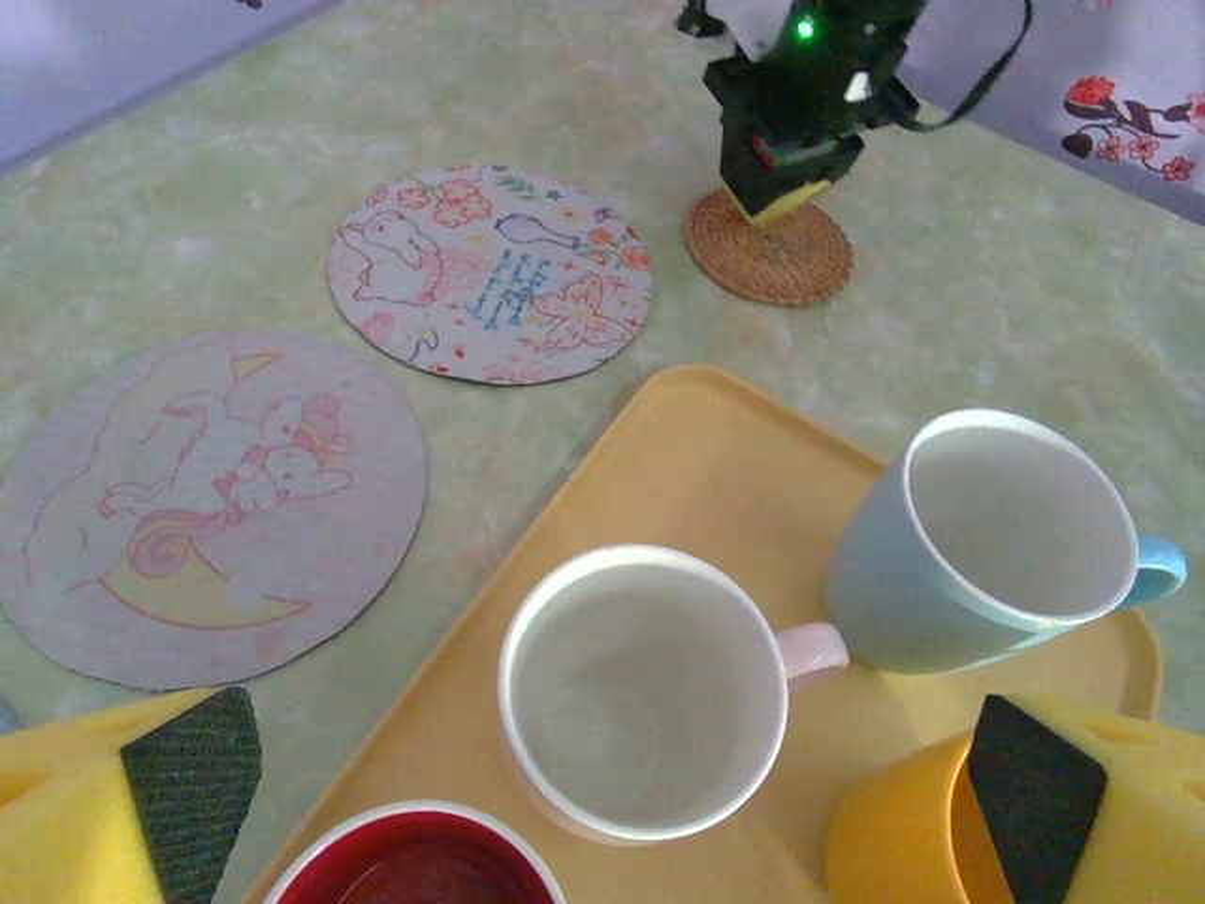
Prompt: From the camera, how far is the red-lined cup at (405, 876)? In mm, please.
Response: About 249 millimeters

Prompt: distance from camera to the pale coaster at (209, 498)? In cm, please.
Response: About 32.6 centimeters

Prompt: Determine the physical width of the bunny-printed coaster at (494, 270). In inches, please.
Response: About 7.3 inches

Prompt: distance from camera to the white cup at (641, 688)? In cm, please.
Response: About 29.5 centimeters

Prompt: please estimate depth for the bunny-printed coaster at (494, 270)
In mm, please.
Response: About 422 millimeters

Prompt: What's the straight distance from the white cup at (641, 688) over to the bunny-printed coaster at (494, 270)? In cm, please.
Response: About 24.8 centimeters

